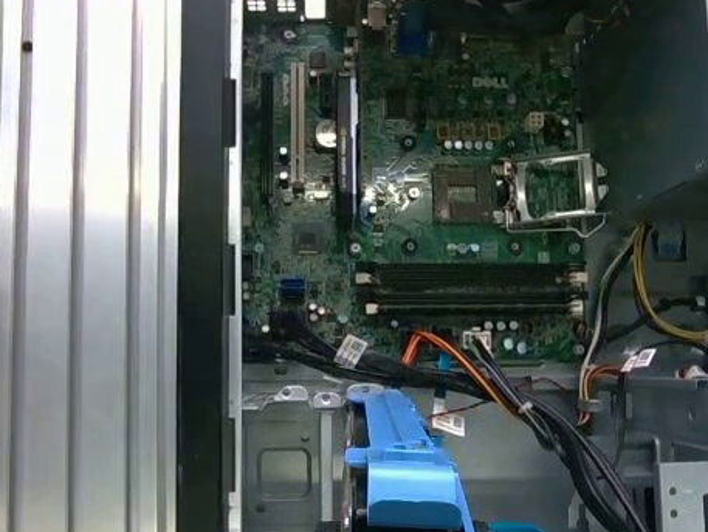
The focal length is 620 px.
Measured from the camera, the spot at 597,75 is 44.1 centimeters away.
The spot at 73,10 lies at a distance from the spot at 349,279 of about 28.9 centimeters.
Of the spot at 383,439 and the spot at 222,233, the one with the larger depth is the spot at 222,233.
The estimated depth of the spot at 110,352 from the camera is 42.7 centimeters.
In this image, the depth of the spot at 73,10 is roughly 47.0 centimeters.
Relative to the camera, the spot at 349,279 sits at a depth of 42.7 centimeters.
